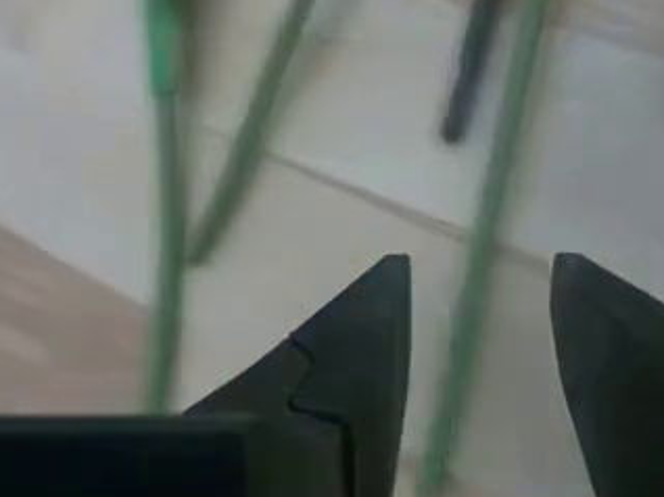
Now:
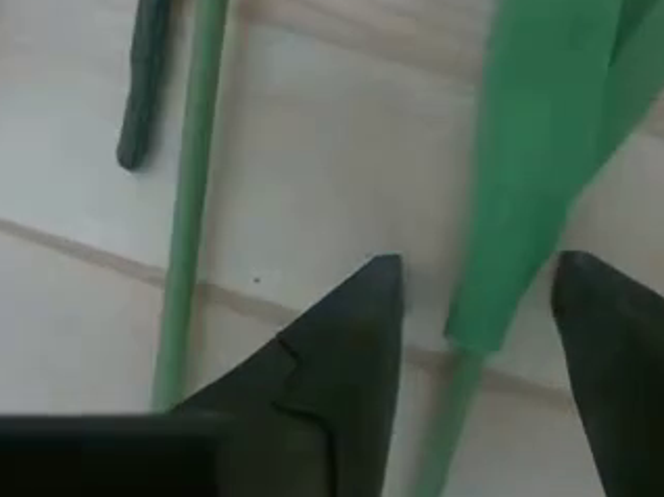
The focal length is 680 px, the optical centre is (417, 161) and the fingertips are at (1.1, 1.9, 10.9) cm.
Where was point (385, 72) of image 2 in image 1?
out of view
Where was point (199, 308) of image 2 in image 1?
[492, 263]
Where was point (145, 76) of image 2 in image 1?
[467, 69]
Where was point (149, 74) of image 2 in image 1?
[472, 67]
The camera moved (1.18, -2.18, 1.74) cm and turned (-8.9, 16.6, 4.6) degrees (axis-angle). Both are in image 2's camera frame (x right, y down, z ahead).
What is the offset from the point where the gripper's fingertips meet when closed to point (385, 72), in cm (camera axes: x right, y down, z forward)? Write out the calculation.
Match in image 1: out of view, so can't triangulate
Depth by eye ≈ 9.6 cm
Right of the camera = (x - centre x) · depth / focal length = (385 - 417) · 9.6 / 680 = -0.5 cm
Down from the camera = (y - centre y) · depth / focal length = (72 - 161) · 9.6 / 680 = -1.3 cm
From the fingertips = (right, down, depth) - fingertips = (-0.5, -1.3, 9.6) - (1.1, 1.9, 10.9) = (-1.6, -3.2, -1.3) cm
Between the fingers? no
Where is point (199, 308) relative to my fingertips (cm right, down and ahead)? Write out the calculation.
Match in image 1: (492, 263)
Lens distortion: small
Corrected for the turn = (492, 263) rotated by (8.9, -16.6, -4.6) degrees = (297, 158)
Disparity in y = 158 - 308 = -150 px
Pixels from centre = 158 - 161 = -3 px
Depth = (focal length · move down - pixels from centre · move ahead) / disparity = (680 · (-2.18) - (-3) · 1.74) / (-150) = (-1482.4 - (-5.22)) / (-150) = -1477.18 / (-150) = 9.8 cm
Right of the camera = (x - centre x) · depth / focal length = (199 - 417) · 9.8 / 680 = -3.1 cm
Down from the camera = (y - centre y) · depth / focal length = (308 - 161) · 9.8 / 680 = 2.1 cm
From the fingertips = (right, down, depth) - fingertips = (-3.1, 2.1, 9.8) - (1.1, 1.9, 10.9) = (-4.2, 0.2, -1.1) cm
Between the fingers? maybe
